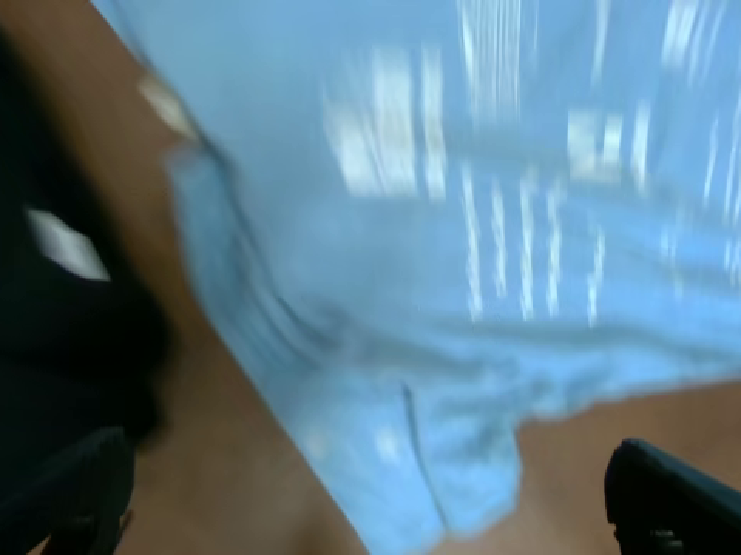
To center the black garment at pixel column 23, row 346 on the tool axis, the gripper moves 17.2 centimeters to the left and 6.5 centimeters down.
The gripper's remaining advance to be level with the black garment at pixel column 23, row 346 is 13.4 centimeters.
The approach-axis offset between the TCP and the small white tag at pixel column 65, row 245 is 15.3 centimeters.
